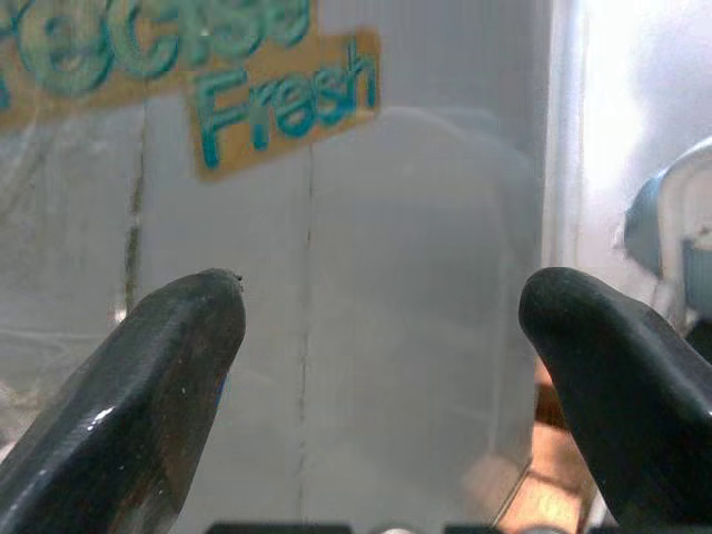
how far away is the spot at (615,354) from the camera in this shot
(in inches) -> I'd say 2.8 inches.
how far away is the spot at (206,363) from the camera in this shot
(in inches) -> I'd say 3.1 inches.
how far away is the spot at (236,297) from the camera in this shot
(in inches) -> I'd say 3.7 inches.
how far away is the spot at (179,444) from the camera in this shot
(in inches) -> I'd say 2.8 inches.
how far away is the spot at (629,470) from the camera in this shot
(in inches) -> I'd say 2.7 inches.
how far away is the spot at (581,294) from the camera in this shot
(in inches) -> I'd say 3.4 inches.
